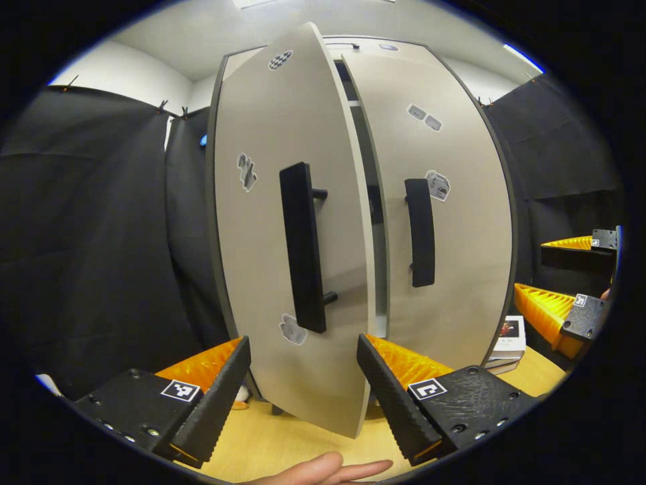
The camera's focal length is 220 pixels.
(1) In terms of distance from the camera, does the spot at pixel <198, 130> exceed the spot at pixel <401, 398>? True or false?
Solution: True.
(2) Guess how far the spot at pixel <177, 143> is from the lens. Tell me briefly.
Solution: Roughly 91.1 centimetres.
(3) Is the spot at pixel <205, 376> or is the spot at pixel <189, 119> the farther one from the camera? Tell me briefly.
Solution: The spot at pixel <189, 119> is farther.
